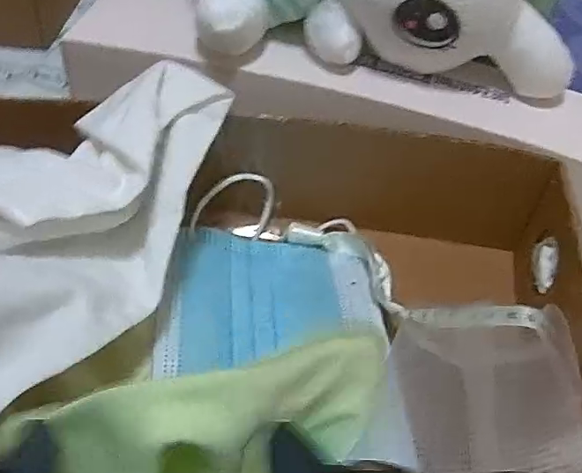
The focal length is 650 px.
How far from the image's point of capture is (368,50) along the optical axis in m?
0.31

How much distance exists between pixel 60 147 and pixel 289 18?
12.5 centimetres

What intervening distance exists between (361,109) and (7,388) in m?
0.20

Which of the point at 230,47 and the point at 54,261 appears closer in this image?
the point at 54,261

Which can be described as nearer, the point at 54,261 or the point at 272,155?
the point at 54,261

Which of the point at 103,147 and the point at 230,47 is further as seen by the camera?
the point at 230,47

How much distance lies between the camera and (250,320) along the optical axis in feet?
0.84

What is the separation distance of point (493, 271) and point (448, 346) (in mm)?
82

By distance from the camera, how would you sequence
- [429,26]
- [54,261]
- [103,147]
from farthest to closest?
[429,26], [103,147], [54,261]

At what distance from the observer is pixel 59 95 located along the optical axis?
37.2 centimetres

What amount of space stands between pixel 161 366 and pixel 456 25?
0.19 meters

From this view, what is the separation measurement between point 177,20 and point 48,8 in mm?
127

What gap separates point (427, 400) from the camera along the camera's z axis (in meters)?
0.22

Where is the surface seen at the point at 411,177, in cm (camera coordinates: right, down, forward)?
(5.3, -2.6, 28.8)

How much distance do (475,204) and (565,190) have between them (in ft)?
0.16

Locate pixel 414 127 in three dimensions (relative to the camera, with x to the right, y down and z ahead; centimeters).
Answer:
(5.7, -4.9, 29.5)

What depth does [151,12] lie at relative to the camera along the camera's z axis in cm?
33.2

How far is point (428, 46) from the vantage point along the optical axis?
0.28m

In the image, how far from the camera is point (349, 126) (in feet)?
0.89

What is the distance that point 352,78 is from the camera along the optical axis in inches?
11.86

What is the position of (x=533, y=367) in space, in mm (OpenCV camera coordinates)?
(84, 43, 212)

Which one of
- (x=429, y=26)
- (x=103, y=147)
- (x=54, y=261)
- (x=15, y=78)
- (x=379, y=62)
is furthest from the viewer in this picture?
(x=15, y=78)

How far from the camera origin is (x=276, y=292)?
27.3 centimetres
